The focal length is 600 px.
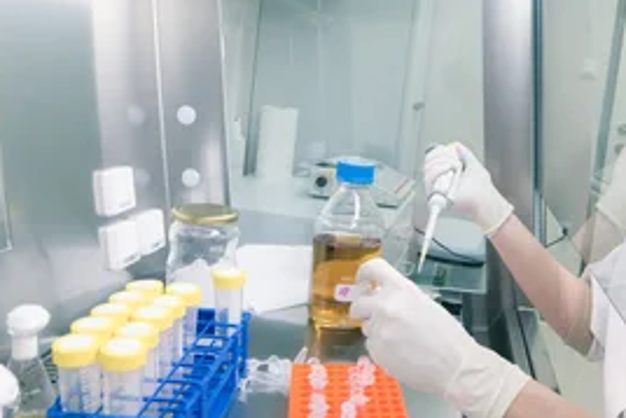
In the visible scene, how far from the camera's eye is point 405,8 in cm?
145

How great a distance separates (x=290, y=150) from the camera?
157 centimetres

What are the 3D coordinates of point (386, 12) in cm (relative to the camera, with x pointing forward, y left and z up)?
(147, -19, 49)

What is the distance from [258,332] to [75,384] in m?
0.55

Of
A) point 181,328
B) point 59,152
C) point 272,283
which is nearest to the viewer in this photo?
point 181,328

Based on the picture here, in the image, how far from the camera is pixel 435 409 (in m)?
0.98

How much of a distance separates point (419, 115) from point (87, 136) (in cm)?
71

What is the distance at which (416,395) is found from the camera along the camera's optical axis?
104 cm

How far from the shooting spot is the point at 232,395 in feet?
3.33

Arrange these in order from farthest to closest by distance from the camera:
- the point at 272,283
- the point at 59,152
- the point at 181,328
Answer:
the point at 272,283
the point at 59,152
the point at 181,328

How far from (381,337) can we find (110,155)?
28.1 inches

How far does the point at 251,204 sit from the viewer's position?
154cm

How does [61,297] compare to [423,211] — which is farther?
[423,211]

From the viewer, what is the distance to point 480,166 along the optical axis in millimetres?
1253

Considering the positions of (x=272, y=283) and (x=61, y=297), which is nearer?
(x=61, y=297)

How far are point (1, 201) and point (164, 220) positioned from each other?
44 centimetres

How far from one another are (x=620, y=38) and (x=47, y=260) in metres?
1.04

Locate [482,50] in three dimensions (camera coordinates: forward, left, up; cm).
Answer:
(130, -39, 36)

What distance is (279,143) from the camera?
156 cm

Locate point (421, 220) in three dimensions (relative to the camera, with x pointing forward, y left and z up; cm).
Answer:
(148, -28, -3)

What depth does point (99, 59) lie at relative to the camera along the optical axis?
4.15 ft

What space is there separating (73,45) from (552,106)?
37.7 inches

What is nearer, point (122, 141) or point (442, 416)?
point (442, 416)
